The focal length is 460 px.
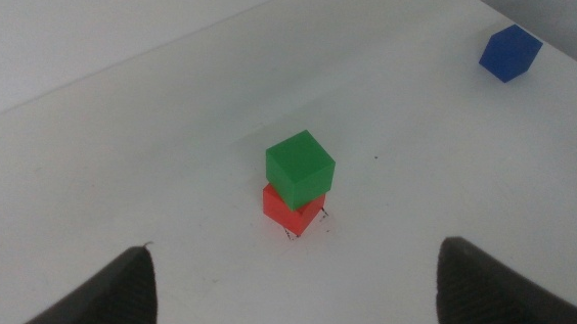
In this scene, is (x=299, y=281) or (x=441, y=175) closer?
(x=299, y=281)

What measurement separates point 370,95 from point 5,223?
0.48 meters

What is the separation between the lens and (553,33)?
81.9 cm

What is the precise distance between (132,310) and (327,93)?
0.58m

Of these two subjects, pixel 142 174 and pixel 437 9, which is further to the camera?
pixel 437 9

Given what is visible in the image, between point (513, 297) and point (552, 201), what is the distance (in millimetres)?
542

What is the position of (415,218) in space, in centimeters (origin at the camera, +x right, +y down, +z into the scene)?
(14.7, 6.5, 53.9)

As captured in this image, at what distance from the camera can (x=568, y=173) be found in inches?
22.88

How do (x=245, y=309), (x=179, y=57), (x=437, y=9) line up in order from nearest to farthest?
(x=245, y=309), (x=179, y=57), (x=437, y=9)

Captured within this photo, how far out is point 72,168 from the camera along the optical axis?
56.9cm

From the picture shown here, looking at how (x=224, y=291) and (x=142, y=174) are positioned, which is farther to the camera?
(x=142, y=174)

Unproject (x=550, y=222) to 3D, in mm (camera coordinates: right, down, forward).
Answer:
(300, 69, 540)

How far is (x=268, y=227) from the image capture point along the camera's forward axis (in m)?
0.53

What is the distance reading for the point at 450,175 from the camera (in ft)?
1.89

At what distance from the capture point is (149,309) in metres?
0.11

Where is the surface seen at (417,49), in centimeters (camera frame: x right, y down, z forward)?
(19.8, -17.3, 71.4)

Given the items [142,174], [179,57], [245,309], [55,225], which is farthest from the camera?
[179,57]

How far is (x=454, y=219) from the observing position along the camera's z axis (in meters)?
0.54

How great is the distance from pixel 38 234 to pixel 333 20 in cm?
53.0

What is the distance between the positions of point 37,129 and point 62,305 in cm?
59.3

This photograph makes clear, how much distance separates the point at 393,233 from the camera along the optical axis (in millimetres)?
526

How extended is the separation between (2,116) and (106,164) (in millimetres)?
172

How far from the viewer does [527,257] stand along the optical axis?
0.51 metres
